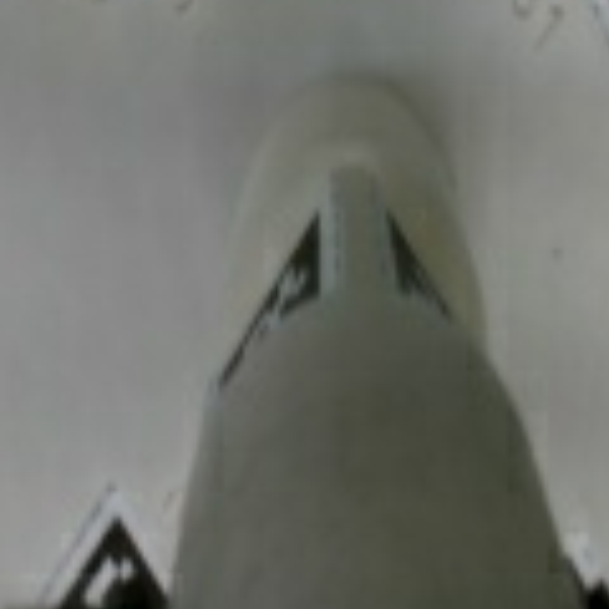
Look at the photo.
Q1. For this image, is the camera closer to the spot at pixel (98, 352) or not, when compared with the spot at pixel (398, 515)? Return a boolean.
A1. false

